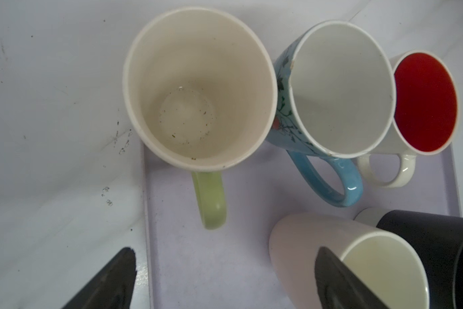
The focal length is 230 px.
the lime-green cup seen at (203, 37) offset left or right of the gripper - 0.012 m to the left
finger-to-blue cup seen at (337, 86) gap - 0.152 m
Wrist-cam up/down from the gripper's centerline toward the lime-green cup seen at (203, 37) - up
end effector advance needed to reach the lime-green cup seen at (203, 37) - 0.089 m
